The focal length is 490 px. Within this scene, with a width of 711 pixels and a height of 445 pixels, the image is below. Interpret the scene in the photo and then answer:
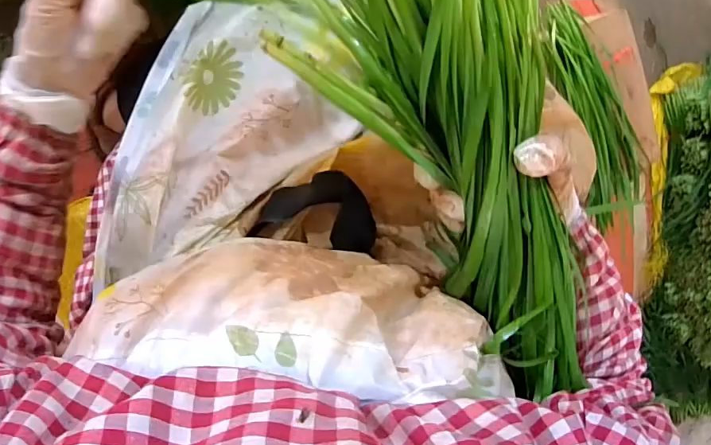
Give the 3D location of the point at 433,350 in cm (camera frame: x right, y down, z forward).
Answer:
(4.1, 6.7, 24.7)

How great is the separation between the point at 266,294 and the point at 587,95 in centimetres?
56.3

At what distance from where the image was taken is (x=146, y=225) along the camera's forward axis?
1.225 ft

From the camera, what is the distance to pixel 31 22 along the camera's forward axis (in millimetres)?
226

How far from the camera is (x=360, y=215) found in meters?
0.344

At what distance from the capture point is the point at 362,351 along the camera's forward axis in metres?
0.235

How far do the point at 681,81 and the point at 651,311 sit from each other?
0.666 m

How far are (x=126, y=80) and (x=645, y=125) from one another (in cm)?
82.0

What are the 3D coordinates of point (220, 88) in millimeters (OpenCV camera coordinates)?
(-121, -119, 415)

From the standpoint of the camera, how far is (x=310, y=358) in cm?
22.0

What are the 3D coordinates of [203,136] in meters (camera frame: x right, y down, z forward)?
(-0.134, -0.074, 0.412)

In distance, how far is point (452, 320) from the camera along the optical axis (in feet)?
0.891

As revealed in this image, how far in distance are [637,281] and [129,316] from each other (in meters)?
1.322

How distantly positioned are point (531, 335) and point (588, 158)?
0.211 m

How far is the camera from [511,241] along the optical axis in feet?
0.943

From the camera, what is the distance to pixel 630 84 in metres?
0.676

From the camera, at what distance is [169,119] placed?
1.244 ft
